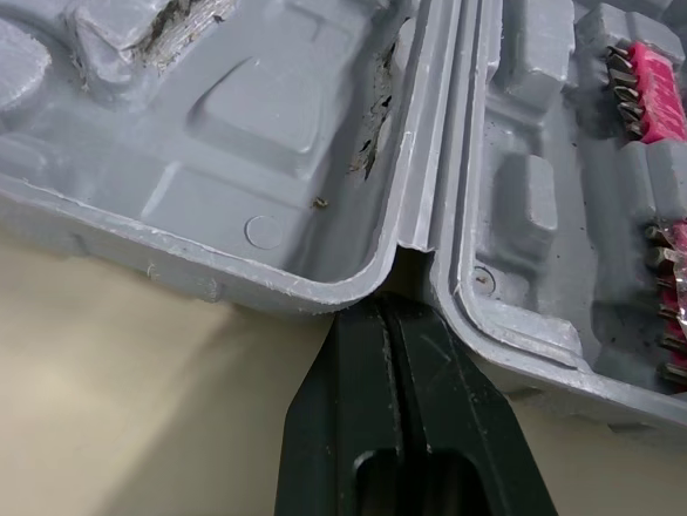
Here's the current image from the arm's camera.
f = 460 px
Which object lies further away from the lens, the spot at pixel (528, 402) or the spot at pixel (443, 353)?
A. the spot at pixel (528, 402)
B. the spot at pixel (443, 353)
A. the spot at pixel (528, 402)
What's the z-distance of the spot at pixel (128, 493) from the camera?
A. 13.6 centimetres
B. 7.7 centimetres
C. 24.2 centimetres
B. 7.7 centimetres
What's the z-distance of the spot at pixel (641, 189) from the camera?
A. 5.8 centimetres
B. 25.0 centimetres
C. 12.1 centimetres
C. 12.1 centimetres
